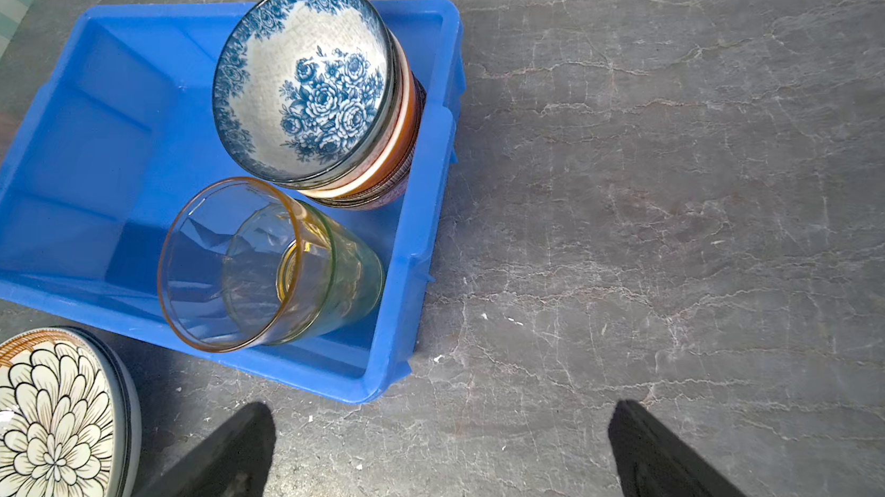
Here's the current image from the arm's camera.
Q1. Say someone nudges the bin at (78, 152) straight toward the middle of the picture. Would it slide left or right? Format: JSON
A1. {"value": "right"}

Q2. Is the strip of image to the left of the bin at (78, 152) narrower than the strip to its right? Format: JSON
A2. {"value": "yes"}

